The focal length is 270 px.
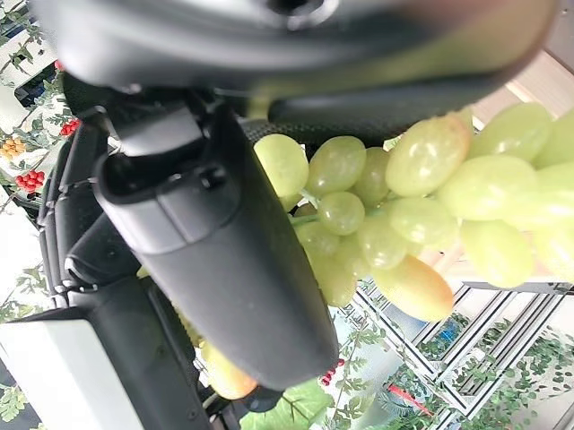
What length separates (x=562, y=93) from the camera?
306mm

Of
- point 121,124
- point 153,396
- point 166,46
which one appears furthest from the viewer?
point 153,396

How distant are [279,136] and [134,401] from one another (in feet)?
0.467

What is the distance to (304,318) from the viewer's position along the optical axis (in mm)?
108

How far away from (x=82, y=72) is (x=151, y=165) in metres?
0.030

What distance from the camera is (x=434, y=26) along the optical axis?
6.2 cm

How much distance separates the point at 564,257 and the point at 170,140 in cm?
13.8

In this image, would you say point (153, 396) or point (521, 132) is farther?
point (153, 396)

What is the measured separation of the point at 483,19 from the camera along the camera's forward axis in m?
0.064

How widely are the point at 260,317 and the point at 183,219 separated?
46 mm

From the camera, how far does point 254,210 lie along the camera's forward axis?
0.086m

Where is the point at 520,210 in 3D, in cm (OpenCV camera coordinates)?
(8.1, -0.4, 9.3)

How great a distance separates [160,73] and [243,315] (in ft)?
0.264

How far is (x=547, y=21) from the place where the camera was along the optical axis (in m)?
0.071

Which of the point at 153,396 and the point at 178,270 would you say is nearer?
the point at 178,270

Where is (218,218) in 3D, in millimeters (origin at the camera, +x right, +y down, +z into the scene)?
(-20, -1, 81)

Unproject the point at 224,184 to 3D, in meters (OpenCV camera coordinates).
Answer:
(-0.018, -0.011, 0.080)

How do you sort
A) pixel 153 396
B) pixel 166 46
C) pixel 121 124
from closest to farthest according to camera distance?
pixel 166 46 < pixel 121 124 < pixel 153 396

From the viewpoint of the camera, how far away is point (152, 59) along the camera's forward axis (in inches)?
2.68

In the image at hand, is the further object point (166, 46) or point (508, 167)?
point (508, 167)

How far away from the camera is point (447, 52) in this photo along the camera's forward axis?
2.67 inches

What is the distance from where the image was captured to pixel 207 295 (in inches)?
3.65

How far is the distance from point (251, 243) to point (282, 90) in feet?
0.151
